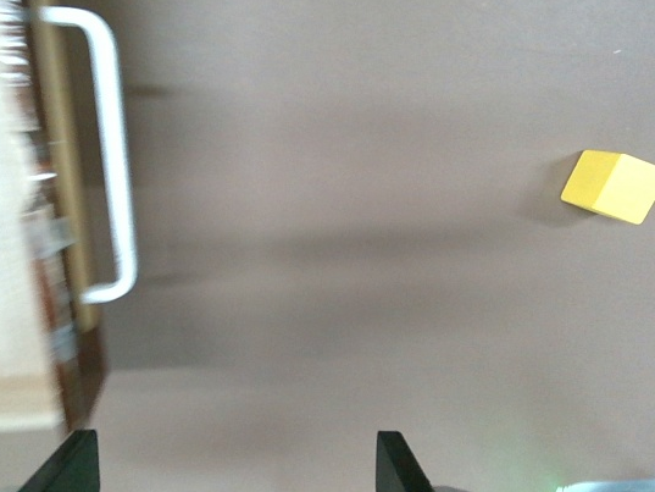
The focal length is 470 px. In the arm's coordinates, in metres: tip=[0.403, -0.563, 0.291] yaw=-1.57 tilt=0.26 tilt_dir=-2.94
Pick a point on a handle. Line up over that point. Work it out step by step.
Handle: pixel (106, 75)
Spot straight below the gripper: (239, 223)
Offset right in the picture: about -0.071 m
Offset up in the picture: about 0.126 m
Picture right, in the arm's axes = (cos(yaw), sin(yaw)) = (cos(-1.57), sin(-1.57)) = (0.001, -1.000)
Picture up, in the arm's axes = (-sin(yaw), cos(yaw)) = (1.000, 0.001)
Move = offset right * picture right + offset up * picture up = -0.071 * (0.001, -1.000) + 0.126 * (1.000, 0.001) = (0.126, 0.071) m
Goal = tip + move = (0.403, -0.563) + (0.126, 0.071) = (0.529, -0.492) m
Length of the move = sqrt(0.126^2 + 0.071^2) = 0.145 m
Lined up to begin with (within 0.02 m)? 0.145 >= 0.02, so no
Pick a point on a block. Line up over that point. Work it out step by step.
Block: pixel (610, 184)
Spot straight below the gripper: (239, 223)
Offset right in the picture: about 0.312 m
Offset up in the picture: about 0.037 m
Picture right, in the arm's axes = (cos(yaw), sin(yaw)) = (cos(-1.57), sin(-1.57)) = (0.001, -1.000)
Picture up, in the arm's axes = (-sin(yaw), cos(yaw)) = (1.000, 0.001)
Move = offset right * picture right + offset up * picture up = 0.312 * (0.001, -1.000) + 0.037 * (1.000, 0.001) = (0.037, -0.312) m
Goal = tip + move = (0.403, -0.563) + (0.037, -0.312) = (0.440, -0.875) m
Length of the move = sqrt(0.037^2 + (-0.312)^2) = 0.314 m
Lined up to begin with (within 0.02 m)? 0.314 >= 0.02, so no
